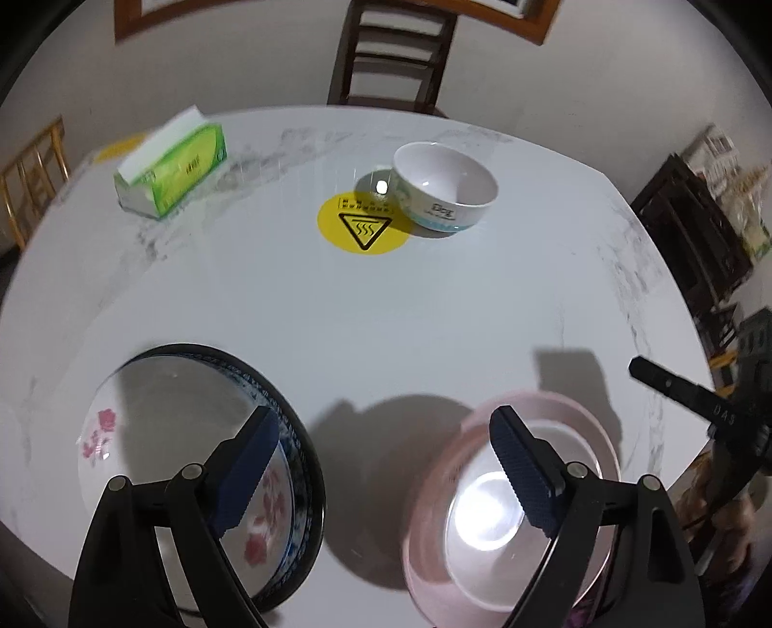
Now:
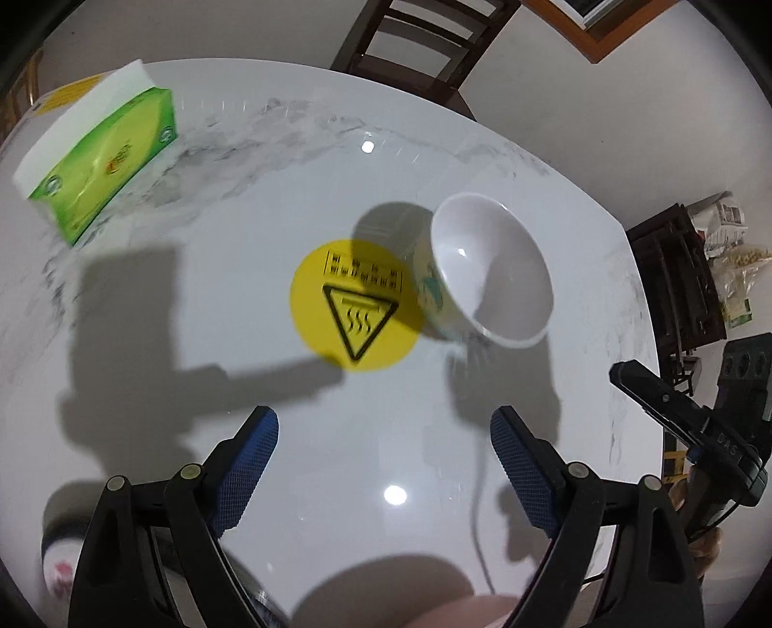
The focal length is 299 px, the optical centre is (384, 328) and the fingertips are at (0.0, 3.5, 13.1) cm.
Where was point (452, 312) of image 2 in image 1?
[419, 196]
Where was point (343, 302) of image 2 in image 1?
[353, 220]
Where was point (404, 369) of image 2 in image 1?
[402, 252]
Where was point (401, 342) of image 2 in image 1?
[397, 238]
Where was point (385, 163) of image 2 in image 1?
[372, 151]
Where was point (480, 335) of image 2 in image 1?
[441, 202]
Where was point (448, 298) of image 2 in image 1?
[414, 189]
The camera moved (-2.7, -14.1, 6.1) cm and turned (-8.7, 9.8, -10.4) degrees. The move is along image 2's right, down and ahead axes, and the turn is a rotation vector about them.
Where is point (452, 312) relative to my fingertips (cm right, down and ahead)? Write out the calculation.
In image 1: (419, 196)
Lens distortion: too large to triangulate
Depth ≈ 16.9 cm
Right of the camera = (x − centre x) × depth ÷ focal length = (452 − 384) × 16.9 ÷ 299 = 3.8 cm
Down from the camera = (y − centre y) × depth ÷ focal length = (312 − 328) × 16.9 ÷ 299 = -0.9 cm
Offset = (right, down, depth) − fingertips = (3.8, -0.9, 16.9) − (0.0, 3.5, 13.1) = (3.8, -4.4, 3.8) cm
Would closing now pinch that exact spot? no
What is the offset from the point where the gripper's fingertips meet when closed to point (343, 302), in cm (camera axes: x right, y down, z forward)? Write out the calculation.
In image 1: (353, 220)
Lens distortion: small
Corrected for the turn = (353, 220) rotated by (8.7, -9.8, 10.4) degrees = (323, 152)
Disparity in y = 152 − 302 = -150 px
Pixels from centre = 152 − 328 = -176 px
Depth = (focal length × move down − pixels from centre × move ahead) ÷ disparity = (299 × (-14.1) − (-176) × 6.1) ÷ (-150) = (-4215.9 − (-1073.6)) ÷ (-150) = -3142.3 ÷ (-150) = 20.9 cm
Right of the camera = (x − centre x) × depth ÷ focal length = (343 − 384) × 20.9 ÷ 299 = -2.9 cm
Down from the camera = (y − centre y) × depth ÷ focal length = (302 − 328) × 20.9 ÷ 299 = -1.8 cm
Offset = (right, down, depth) − fingertips = (-2.9, -1.8, 20.9) − (0.0, 3.5, 13.1) = (-2.9, -5.3, 7.8) cm
Would closing now pinch that exact spot? no
